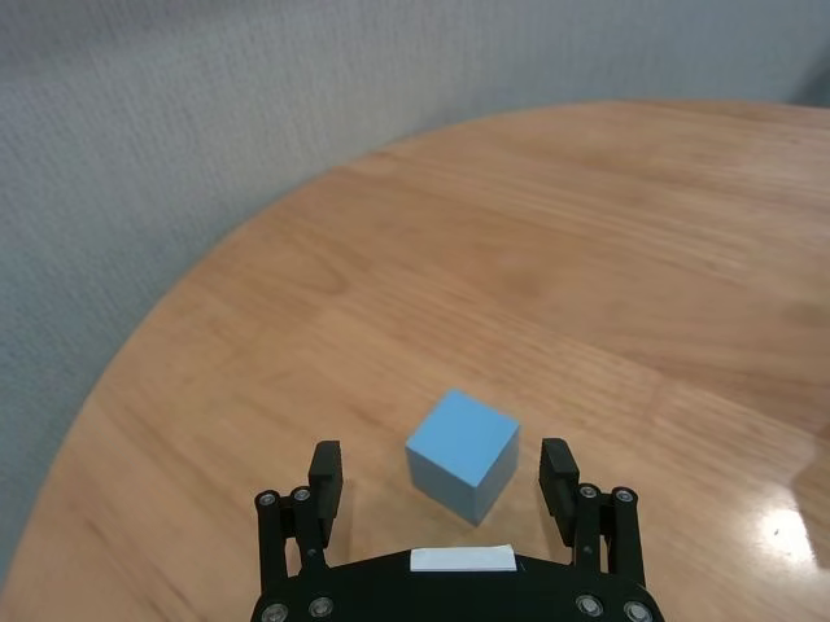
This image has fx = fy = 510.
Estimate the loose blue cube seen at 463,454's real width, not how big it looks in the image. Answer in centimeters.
The loose blue cube seen at 463,454 measures 4cm across.

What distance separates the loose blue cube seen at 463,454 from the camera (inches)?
The camera sees the loose blue cube seen at 463,454 at a depth of 7in.

